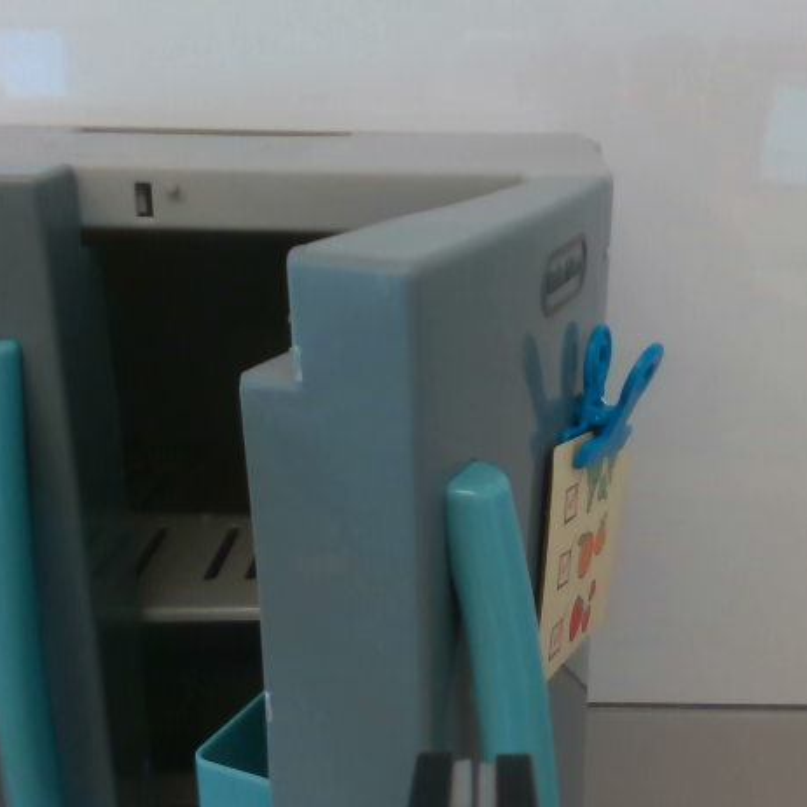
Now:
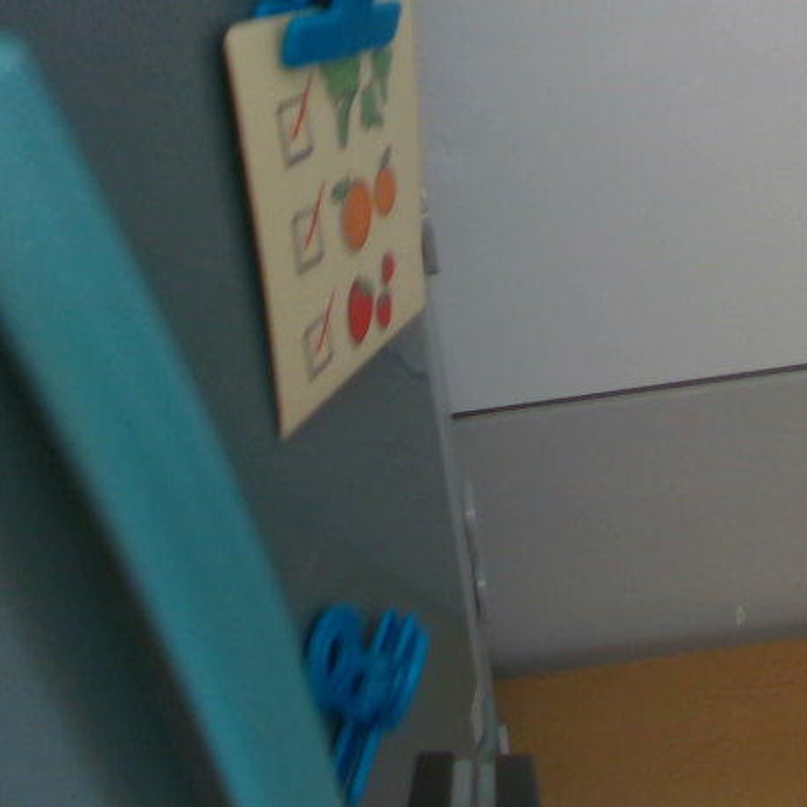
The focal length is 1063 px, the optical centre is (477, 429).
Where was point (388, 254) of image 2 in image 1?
[594, 581]
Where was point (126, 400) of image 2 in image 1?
[524, 662]
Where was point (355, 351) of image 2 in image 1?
[570, 644]
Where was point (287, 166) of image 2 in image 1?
[564, 524]
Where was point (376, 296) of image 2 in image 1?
[584, 608]
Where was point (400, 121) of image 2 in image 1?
[613, 495]
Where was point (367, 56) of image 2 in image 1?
[606, 459]
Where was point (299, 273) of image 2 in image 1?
[557, 589]
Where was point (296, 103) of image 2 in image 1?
[574, 488]
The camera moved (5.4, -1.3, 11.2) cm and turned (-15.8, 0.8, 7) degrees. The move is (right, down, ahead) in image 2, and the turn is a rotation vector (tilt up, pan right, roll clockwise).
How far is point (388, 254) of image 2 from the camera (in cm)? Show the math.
In image 1: (594, 581)
Lens distortion: small
With the camera's turn undone = (594, 581) rotated by (15.8, -0.8, -7) degrees = (579, 272)
Disparity in x = 579 − 388 = 191 px
Pixels from centre = 579 − 477 = 102 px
Depth = (focal length × move right − pixels from centre × move ahead) / disparity = (1063 × 5.4 − 102 × 11.2) / 191 = (5740.2 − 1142.4) / 191 = 4597.8 / 191 = 24.1 cm
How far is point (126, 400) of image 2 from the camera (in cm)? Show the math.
In image 1: (524, 662)
Lens distortion: small
With the camera's turn undone = (524, 662) rotated by (15.8, -0.8, -7) degrees = (518, 359)
Disparity in x = 518 − 126 = 392 px
Pixels from centre = 518 − 477 = 41 px
Depth = (focal length × move right − pixels from centre × move ahead) / disparity = (1063 × 5.4 − 41 × 11.2) / 392 = (5740.2 − 459.2) / 392 = 5281 / 392 = 13.5 cm
